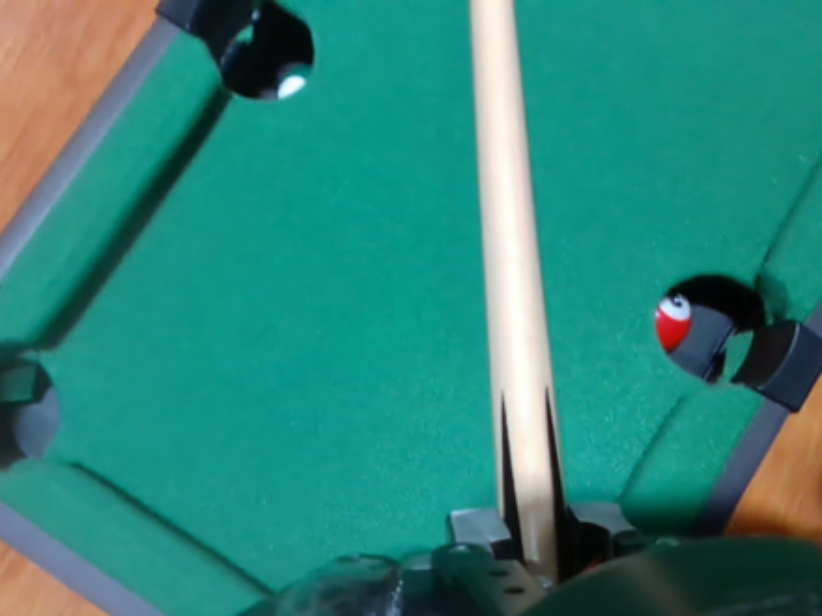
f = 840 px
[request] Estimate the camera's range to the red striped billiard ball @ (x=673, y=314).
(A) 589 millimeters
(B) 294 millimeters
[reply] B
